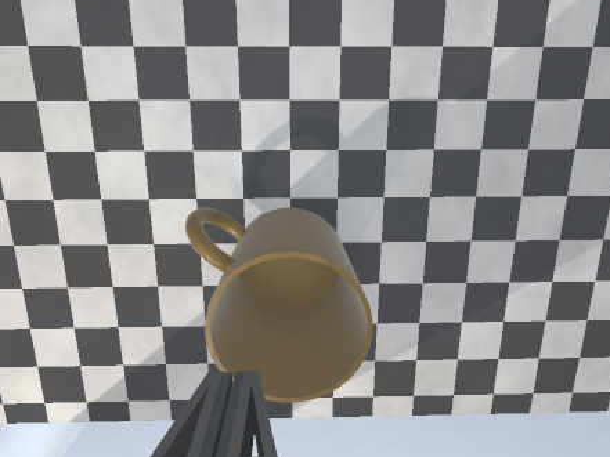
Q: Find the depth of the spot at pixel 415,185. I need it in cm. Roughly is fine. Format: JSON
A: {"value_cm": 29}
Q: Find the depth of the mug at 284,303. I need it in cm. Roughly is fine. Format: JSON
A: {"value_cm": 31}
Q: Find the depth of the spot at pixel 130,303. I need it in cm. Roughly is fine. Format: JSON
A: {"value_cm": 31}
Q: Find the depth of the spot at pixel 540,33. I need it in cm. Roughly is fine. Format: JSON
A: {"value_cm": 27}
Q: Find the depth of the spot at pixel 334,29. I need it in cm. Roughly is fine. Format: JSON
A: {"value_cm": 26}
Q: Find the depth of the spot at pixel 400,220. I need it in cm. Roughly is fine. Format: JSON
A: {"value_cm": 30}
